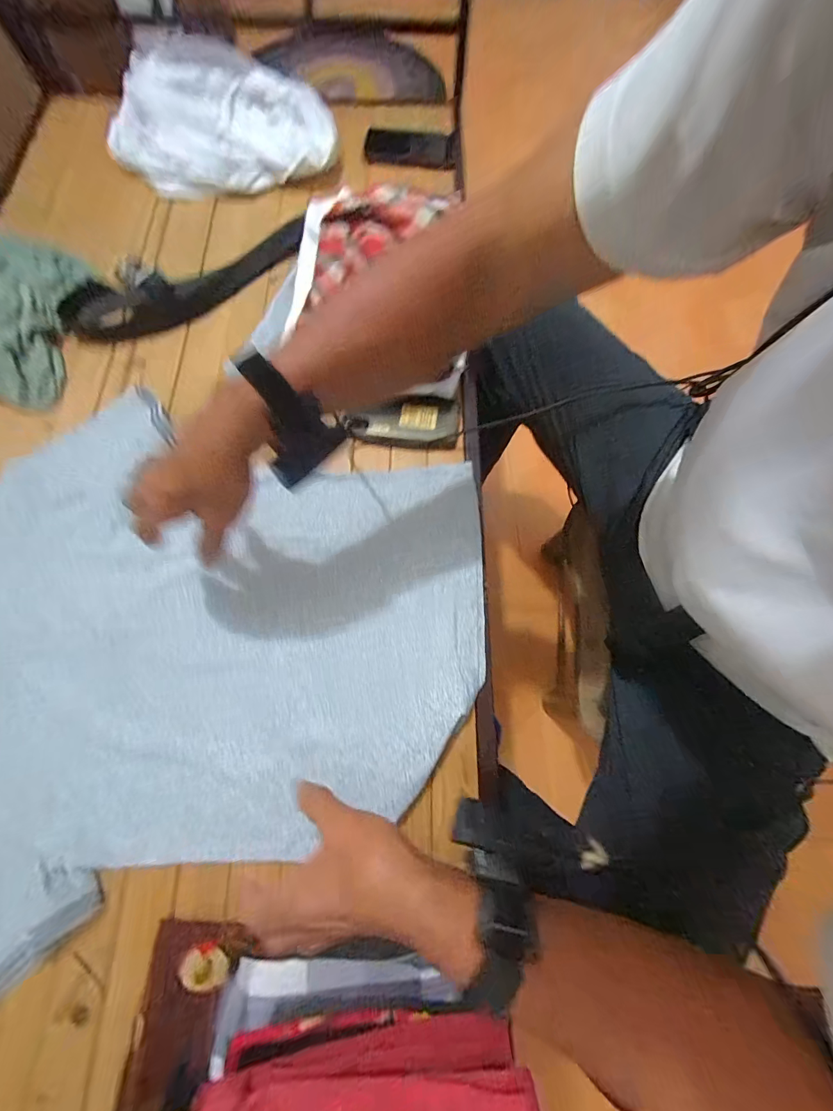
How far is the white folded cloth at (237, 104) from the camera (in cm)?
66.2
